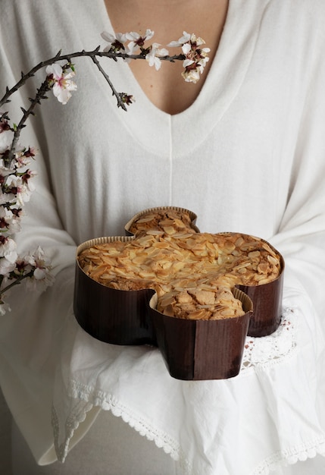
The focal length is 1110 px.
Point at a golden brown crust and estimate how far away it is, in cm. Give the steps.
Pixel: (185, 269)
Endpoints: (79, 263), (279, 272)
Size in pixels = √((279 - 79)² + (272 - 263)²) = 200 px
Physical size ≈ 21.3 cm
Depth = focal length × physical size / size in pixels = 1110 × 21.3 / 200 = 118.2 cm
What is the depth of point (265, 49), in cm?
146.6
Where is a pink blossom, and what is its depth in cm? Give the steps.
Pixel: (60, 83)
Endpoints: (53, 64), (68, 99)
Size in pixels = √((68 - 53)² + (99 - 64)²) = 38 px
Physical size ≈ 3.7 cm
Depth = focal length × physical size / size in pixels = 1110 × 3.7 / 38 = 108.1 cm
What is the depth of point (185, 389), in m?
1.193
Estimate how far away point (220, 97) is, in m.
1.437
